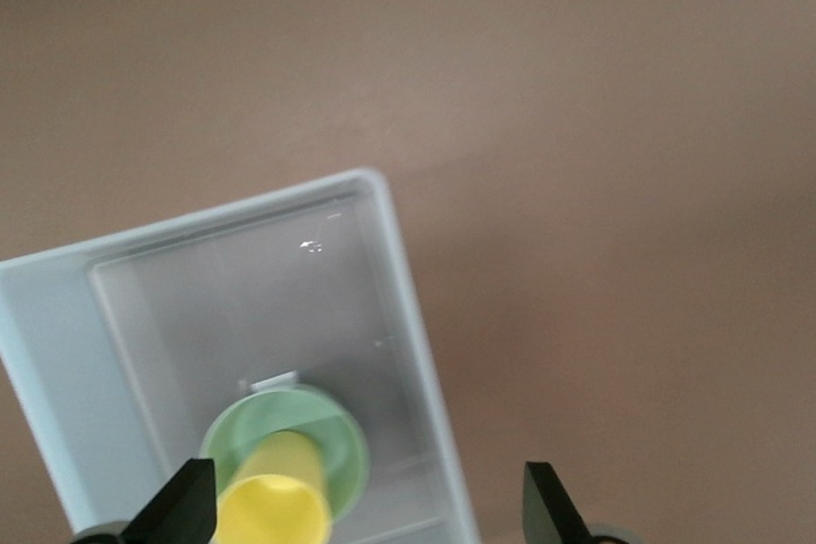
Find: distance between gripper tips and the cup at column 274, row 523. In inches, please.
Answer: Approximately 10.3 inches.
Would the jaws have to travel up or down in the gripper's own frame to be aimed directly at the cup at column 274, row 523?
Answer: Down.
